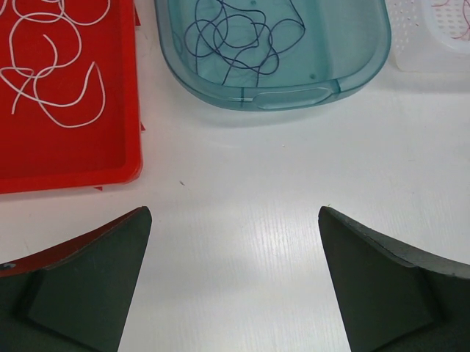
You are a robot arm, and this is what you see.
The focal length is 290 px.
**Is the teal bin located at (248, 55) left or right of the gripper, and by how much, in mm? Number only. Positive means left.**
-17

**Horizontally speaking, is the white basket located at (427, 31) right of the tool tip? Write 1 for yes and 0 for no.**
1

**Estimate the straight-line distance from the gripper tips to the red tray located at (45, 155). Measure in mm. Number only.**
292

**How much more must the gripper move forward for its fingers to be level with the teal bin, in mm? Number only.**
291

